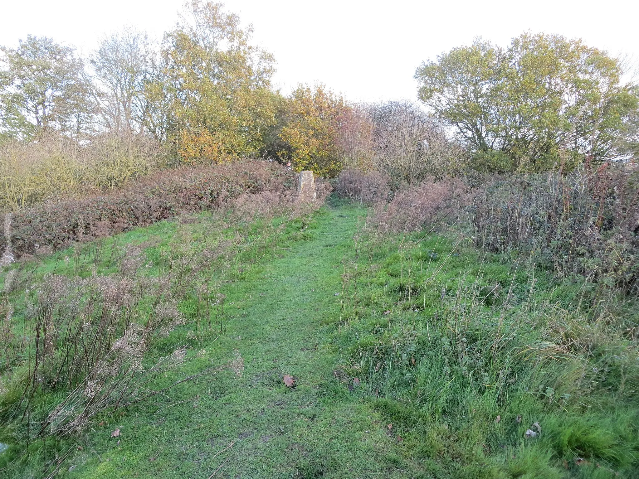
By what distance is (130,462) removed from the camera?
7.71 feet

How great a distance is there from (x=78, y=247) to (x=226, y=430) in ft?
22.0

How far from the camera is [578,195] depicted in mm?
4652

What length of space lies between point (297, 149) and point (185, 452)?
1846 centimetres

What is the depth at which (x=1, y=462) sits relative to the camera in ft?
7.20

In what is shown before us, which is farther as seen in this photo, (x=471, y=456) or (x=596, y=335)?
(x=596, y=335)

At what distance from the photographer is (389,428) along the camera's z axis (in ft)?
8.34

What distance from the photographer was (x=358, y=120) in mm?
18344

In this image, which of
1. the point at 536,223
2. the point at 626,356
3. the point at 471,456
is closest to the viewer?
the point at 471,456

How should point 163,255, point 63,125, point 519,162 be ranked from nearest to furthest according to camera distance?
point 163,255
point 519,162
point 63,125

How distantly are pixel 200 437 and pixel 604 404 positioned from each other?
3267 millimetres

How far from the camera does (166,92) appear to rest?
19453mm

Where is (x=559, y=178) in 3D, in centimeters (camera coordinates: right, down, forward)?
(376, -96, 493)

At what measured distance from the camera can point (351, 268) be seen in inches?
231

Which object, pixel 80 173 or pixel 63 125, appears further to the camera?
pixel 63 125

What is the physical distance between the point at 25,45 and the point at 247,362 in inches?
1064

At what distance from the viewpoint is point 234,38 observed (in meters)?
20.2

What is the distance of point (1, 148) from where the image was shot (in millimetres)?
11586

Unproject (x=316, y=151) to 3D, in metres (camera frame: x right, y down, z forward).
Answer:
(-0.20, -5.44, 19.53)

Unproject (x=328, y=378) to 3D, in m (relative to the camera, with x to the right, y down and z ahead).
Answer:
(0.09, 1.42, 3.22)

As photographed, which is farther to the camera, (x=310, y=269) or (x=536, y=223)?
(x=310, y=269)

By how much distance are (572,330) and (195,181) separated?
12446mm

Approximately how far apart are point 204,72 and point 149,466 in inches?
862
